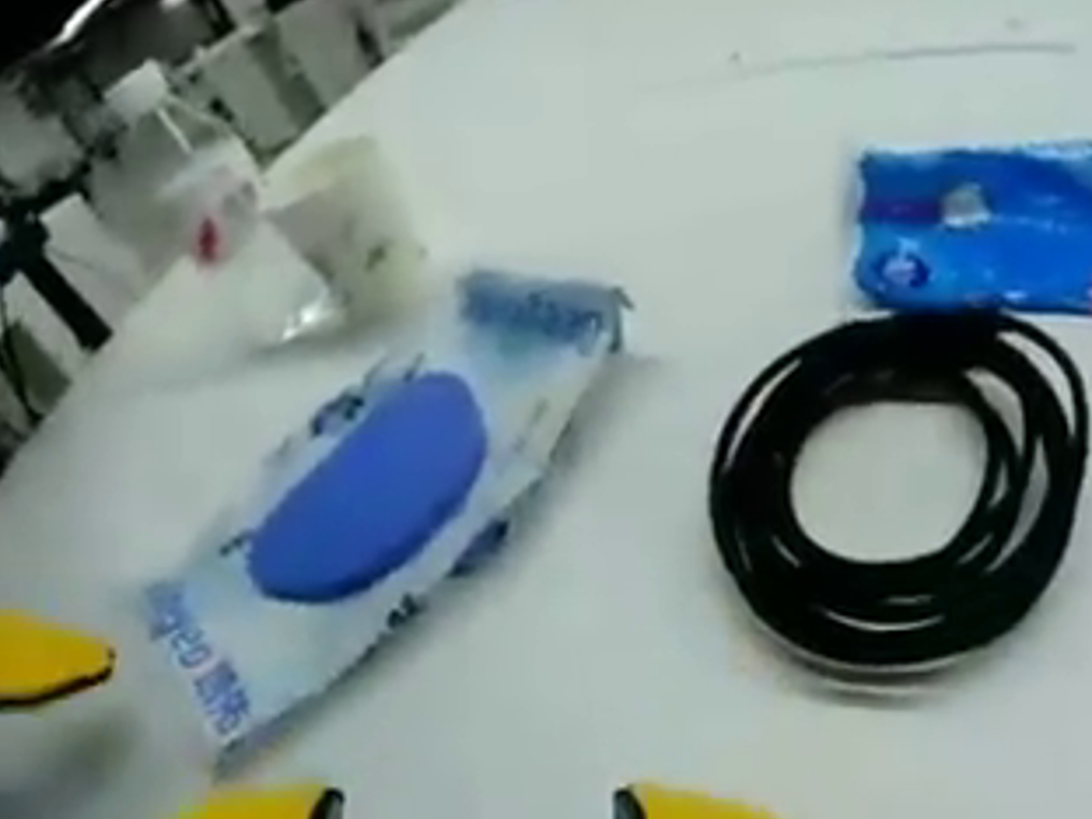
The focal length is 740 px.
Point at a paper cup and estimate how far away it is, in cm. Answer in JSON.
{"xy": [341, 211], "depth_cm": 33.6}
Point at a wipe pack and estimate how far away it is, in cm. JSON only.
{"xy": [397, 495], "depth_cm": 26.5}
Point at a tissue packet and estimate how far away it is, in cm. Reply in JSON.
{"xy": [530, 344], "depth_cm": 28.2}
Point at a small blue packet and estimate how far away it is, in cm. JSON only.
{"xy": [1041, 229], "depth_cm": 20.4}
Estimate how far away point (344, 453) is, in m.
0.299
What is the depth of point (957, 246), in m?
0.222
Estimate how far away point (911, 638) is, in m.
0.147
